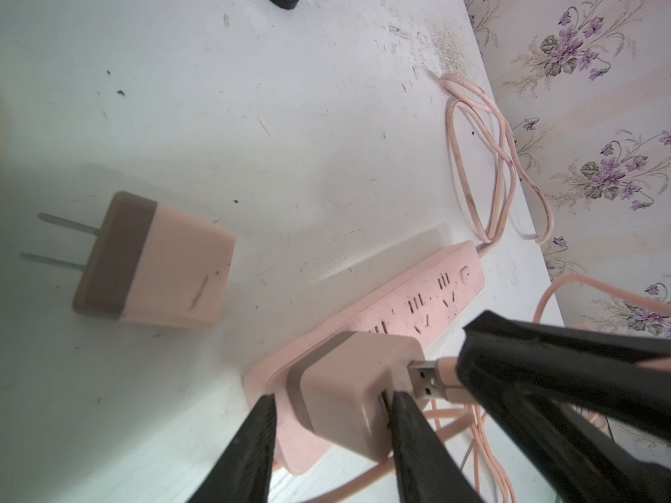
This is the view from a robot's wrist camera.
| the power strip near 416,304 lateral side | right |
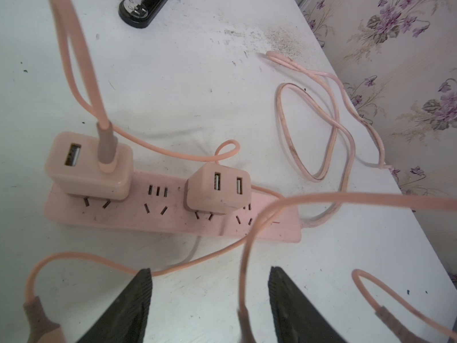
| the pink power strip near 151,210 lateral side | left |
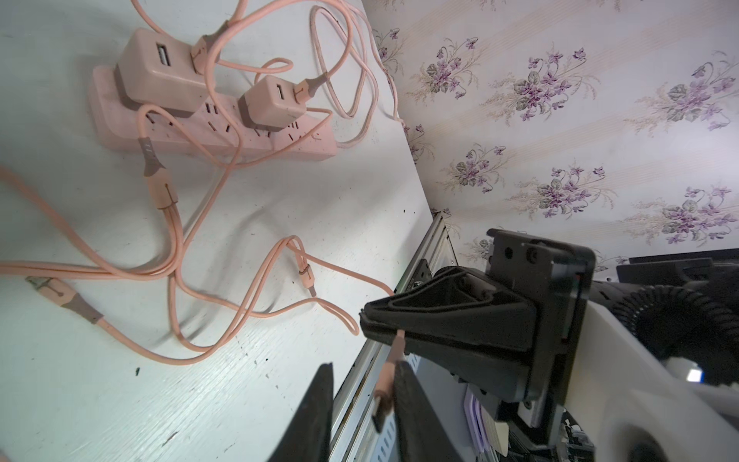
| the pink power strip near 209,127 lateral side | left |
